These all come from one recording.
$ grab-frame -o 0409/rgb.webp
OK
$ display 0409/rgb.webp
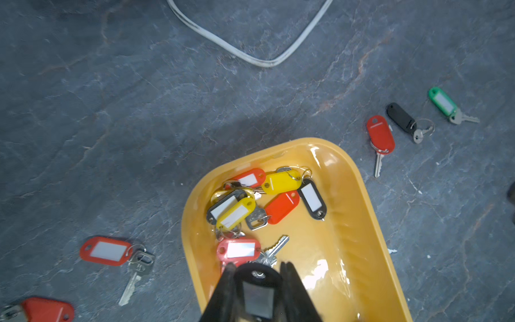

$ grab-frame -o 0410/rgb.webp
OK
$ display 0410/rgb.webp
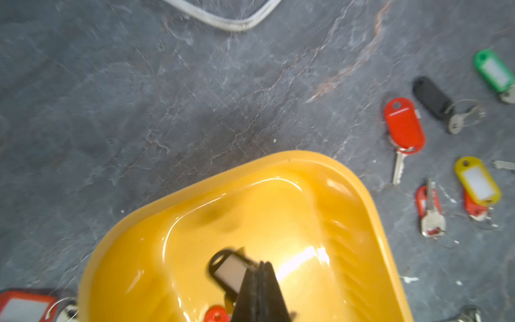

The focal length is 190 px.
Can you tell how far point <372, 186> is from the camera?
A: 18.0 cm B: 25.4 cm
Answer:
A
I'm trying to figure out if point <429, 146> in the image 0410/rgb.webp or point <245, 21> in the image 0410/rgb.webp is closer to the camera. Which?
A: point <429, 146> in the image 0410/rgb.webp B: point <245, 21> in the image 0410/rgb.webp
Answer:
B
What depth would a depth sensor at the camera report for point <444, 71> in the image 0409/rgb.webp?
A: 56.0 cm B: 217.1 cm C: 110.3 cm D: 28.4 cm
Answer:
D
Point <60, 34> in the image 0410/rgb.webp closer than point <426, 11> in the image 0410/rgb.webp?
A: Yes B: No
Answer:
A
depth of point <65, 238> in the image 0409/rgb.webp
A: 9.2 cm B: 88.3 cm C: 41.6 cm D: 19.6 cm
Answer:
D
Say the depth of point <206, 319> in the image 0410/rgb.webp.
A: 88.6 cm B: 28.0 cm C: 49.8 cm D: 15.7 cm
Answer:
D
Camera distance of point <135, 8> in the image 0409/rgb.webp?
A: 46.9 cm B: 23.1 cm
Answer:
B
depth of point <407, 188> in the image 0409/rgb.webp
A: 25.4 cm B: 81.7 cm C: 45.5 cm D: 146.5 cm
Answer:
A
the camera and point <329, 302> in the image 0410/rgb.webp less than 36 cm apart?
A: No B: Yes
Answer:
B
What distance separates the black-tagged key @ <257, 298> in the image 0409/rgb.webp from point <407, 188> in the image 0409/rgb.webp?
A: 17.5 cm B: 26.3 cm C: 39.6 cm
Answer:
B
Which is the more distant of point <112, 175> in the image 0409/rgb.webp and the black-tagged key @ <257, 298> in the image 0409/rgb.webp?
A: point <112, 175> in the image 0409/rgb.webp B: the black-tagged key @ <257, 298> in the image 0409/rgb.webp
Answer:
A
